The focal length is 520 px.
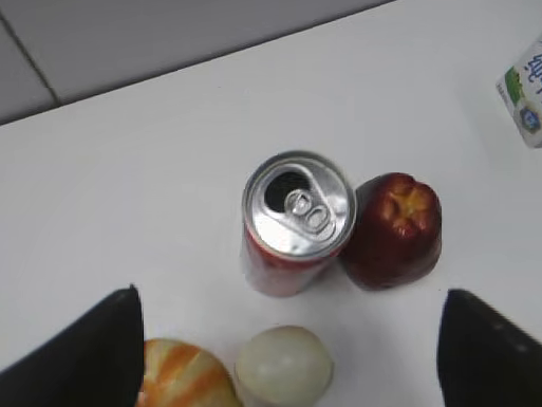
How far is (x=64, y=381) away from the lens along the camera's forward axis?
84 mm

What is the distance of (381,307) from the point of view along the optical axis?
37.9 centimetres

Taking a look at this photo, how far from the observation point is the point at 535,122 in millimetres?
401

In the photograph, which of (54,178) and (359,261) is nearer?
(359,261)

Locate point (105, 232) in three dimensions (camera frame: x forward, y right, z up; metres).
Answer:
(0.386, -0.122, -0.021)

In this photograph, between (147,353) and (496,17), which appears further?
(496,17)

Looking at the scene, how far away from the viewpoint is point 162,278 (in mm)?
378

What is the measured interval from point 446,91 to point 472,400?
37.9 cm

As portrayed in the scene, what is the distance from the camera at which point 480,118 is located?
1.416 feet

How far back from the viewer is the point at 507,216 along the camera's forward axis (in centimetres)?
40.5

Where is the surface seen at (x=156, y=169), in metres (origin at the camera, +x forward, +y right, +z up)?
(0.404, -0.088, 0.026)

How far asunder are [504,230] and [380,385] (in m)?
0.15

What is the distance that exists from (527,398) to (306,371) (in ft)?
0.83

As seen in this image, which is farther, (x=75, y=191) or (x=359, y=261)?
(x=75, y=191)

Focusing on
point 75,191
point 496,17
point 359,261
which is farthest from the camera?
point 496,17

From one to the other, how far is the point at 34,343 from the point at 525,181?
384 millimetres

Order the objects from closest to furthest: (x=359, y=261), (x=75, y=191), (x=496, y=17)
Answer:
1. (x=359, y=261)
2. (x=75, y=191)
3. (x=496, y=17)

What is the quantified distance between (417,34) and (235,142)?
7.57 inches

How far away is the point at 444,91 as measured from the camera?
0.44 meters

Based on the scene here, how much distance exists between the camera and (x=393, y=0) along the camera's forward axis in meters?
0.47

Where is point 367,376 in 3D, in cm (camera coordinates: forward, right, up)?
(36.3, 6.6, -12.0)

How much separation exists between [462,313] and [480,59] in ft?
1.32

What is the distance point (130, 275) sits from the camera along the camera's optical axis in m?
0.38
